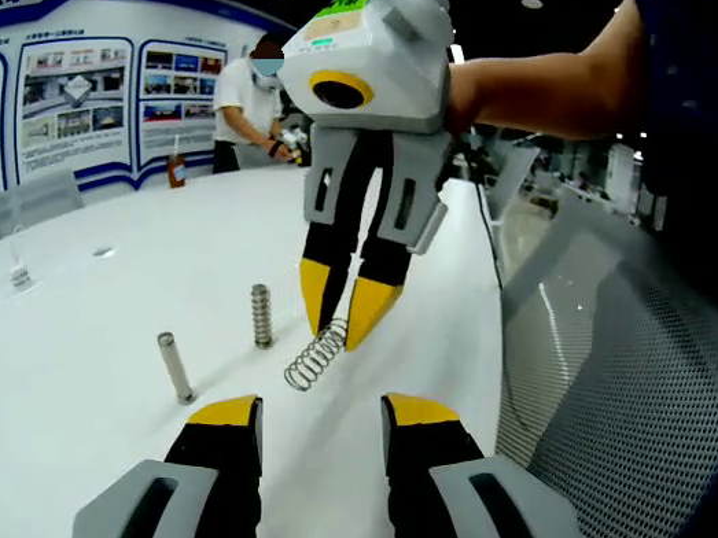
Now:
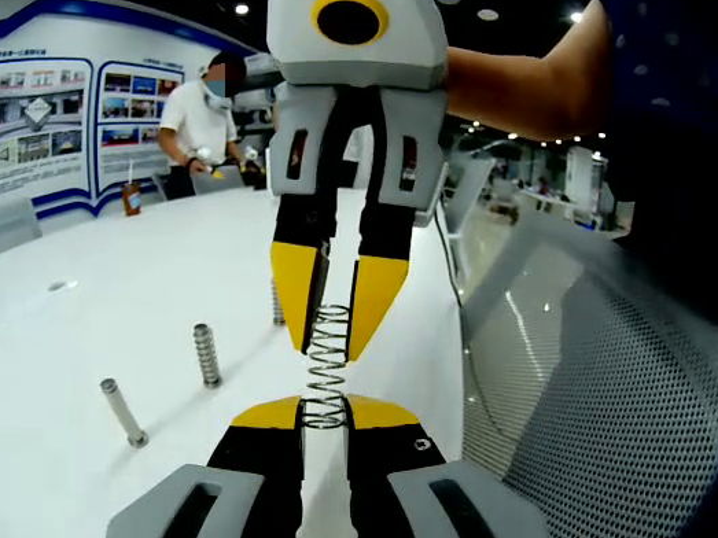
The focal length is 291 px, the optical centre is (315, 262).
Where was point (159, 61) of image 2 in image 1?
[201, 39]
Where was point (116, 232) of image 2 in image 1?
[162, 203]
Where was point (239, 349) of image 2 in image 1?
[290, 313]
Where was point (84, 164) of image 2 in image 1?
[126, 138]
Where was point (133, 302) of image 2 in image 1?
[182, 267]
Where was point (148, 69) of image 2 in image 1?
[190, 47]
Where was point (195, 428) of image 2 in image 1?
[245, 386]
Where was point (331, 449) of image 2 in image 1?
[377, 411]
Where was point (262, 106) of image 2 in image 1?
hidden
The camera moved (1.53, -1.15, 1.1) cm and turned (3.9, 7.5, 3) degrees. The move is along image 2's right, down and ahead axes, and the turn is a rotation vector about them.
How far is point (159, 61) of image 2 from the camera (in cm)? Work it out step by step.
In image 1: (201, 39)
Lens distortion: too large to triangulate
Depth by eye ~ 183.6 cm
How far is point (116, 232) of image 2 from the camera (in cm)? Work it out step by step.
In image 1: (162, 203)
Lens distortion: too large to triangulate
Depth by eye ~ 68.5 cm
